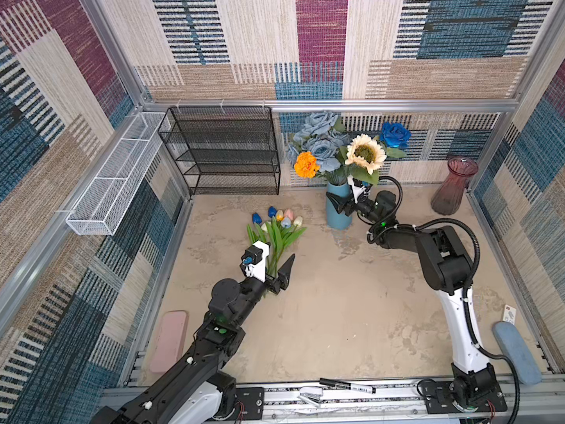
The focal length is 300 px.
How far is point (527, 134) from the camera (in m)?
0.947
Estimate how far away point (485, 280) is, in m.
0.966
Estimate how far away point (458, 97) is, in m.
0.991
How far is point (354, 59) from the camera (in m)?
0.876
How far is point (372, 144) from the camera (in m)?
0.740
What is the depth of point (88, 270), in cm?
73.2
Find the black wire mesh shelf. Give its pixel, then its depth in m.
(219, 149), 1.122 m
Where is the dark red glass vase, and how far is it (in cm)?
(447, 199), 108.1 cm
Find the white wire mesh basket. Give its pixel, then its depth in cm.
(101, 207), 71.8 cm
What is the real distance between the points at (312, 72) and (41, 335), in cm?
92.5
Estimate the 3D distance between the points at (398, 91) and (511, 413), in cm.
94.5
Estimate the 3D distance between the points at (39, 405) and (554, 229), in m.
1.301
